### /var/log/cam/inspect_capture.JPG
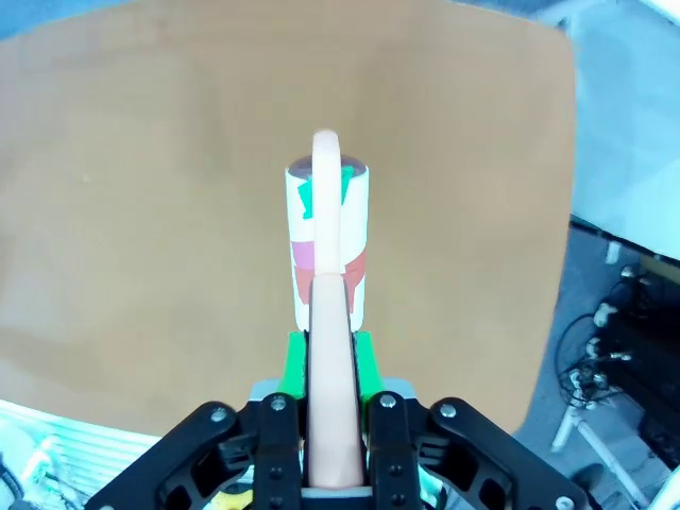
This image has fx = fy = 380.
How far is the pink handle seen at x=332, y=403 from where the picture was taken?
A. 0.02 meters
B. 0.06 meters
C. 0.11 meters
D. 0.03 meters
C
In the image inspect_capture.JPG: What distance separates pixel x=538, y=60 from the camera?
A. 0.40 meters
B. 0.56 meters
A
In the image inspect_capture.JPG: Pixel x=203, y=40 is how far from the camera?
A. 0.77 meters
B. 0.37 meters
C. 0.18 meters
B
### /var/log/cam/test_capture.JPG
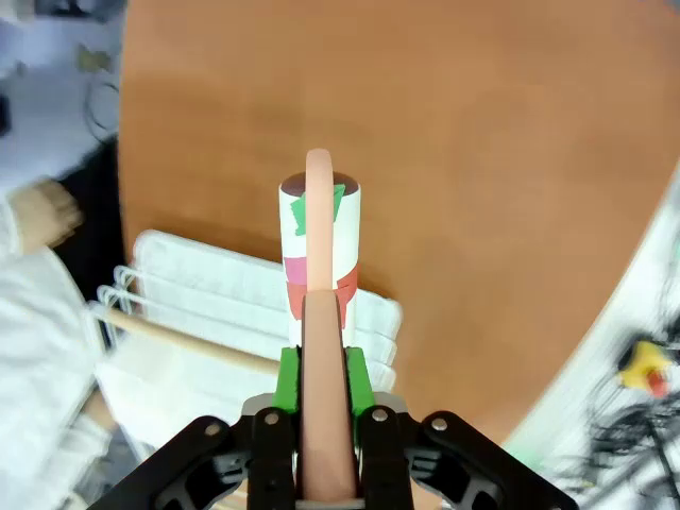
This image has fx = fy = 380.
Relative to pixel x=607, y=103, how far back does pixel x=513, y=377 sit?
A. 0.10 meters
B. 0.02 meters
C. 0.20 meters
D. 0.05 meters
C
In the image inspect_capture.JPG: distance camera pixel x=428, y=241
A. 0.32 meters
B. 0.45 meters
B
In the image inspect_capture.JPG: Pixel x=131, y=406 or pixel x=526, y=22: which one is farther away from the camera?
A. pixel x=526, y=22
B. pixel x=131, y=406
B
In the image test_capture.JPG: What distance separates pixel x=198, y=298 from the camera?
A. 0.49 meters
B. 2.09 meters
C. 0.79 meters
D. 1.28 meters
A
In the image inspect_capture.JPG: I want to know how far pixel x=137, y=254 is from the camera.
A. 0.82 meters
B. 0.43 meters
B
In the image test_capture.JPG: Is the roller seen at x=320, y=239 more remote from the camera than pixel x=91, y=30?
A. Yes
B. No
B
